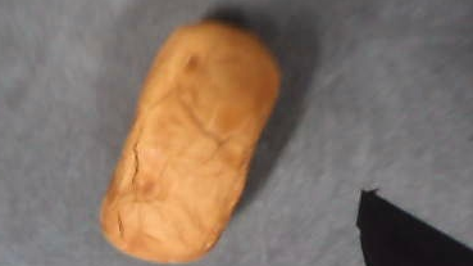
gripper axis vs the potato: inside 0.047m? Return a boolean. -> True
how far do I still have to push forward to be even with the potato
Measure in m. Round it. Answer in a sentence. -> Along the tool axis, the potato sits beyond the tool tip by 0.07m.
